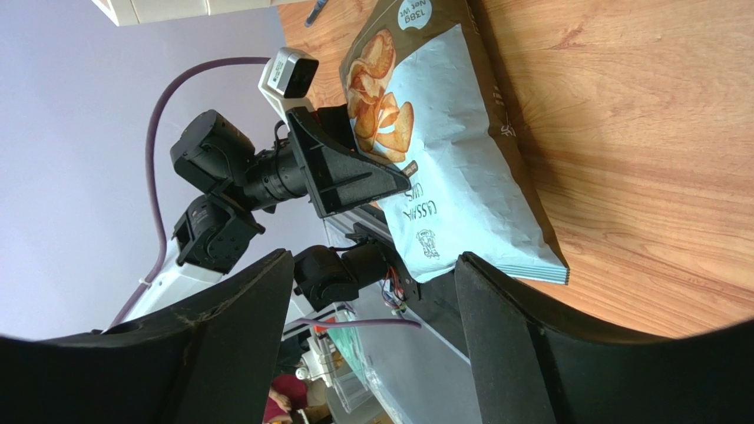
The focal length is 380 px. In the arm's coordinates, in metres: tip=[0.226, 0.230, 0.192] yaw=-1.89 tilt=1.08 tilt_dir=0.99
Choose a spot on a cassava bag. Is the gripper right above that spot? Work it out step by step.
Cassava bag: at (427, 115)
Going straight down, the gripper lands at: (645, 147)
Error right in the image ≈ -0.111 m
Error up in the image ≈ -0.006 m (measured parallel to the ground, though from here the point appears above the landing spot)
Image right, in the arm's axes = (cos(yaw), sin(yaw)) = (cos(-1.89), sin(-1.89)) = (-0.314, -0.949)
Image up, in the arm's axes = (-sin(yaw), cos(yaw)) = (0.949, -0.314)
Move = error right · image right + error up · image up = -0.111 · (-0.314, -0.949) + (-0.006) · (0.949, -0.314) = (0.029, 0.107) m
Goal = tip + move = (0.226, 0.230) + (0.029, 0.107) = (0.255, 0.337) m
Distance to move = √(0.029² + 0.107²) = 0.111 m
Lined up (within 0.02 m)? 0.111 ≥ 0.02, so no
